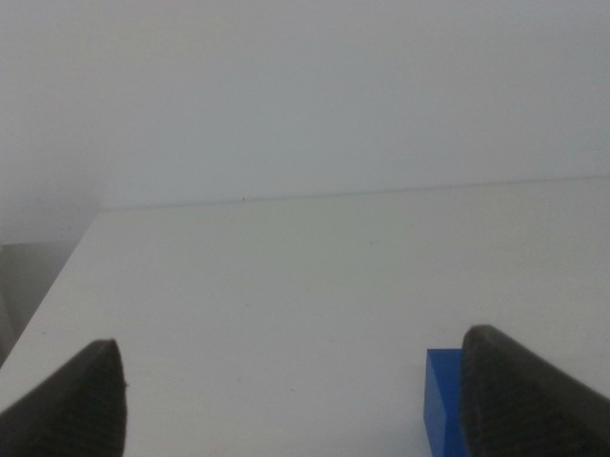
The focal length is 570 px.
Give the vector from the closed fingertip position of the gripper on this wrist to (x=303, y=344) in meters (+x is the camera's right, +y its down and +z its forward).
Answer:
(0.000, 0.052, 0.291)

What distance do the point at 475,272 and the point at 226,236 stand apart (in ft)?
0.771

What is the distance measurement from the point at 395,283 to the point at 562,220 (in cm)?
19.7

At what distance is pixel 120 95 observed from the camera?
57.8 cm

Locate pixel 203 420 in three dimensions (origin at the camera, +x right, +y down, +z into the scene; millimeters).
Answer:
(-62, 118, 350)

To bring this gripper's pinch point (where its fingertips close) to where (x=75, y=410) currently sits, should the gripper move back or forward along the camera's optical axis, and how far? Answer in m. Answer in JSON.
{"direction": "back", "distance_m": 0.027}

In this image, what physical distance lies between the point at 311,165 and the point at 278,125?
0.057 meters

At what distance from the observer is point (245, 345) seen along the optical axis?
1.351 feet

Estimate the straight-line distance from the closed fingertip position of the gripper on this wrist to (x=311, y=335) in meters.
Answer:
0.303

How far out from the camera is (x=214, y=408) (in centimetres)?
36.0

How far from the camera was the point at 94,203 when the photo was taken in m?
0.629

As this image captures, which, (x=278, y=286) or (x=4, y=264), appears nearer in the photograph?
(x=278, y=286)

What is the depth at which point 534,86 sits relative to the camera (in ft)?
1.946

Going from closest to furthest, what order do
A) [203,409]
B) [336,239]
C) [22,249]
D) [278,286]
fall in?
[203,409] < [278,286] < [336,239] < [22,249]

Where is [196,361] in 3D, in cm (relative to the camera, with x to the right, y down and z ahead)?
(-7.6, 9.3, 40.0)

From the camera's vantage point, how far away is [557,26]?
56.8 cm

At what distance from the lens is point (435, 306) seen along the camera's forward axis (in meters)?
0.446

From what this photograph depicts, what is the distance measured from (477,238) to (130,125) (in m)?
0.363

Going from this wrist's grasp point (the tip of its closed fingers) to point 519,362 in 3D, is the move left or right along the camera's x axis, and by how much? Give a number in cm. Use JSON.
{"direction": "right", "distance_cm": 3.8}

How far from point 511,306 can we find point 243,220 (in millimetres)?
276

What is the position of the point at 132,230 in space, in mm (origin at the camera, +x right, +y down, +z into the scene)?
(-179, 2, 592)

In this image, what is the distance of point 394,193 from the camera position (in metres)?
0.638

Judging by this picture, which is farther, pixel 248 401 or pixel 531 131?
pixel 531 131

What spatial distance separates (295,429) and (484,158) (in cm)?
39.6

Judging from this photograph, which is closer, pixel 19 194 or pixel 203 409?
pixel 203 409

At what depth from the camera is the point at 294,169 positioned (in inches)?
24.42

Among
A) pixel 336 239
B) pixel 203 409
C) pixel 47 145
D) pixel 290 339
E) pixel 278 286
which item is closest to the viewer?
pixel 203 409
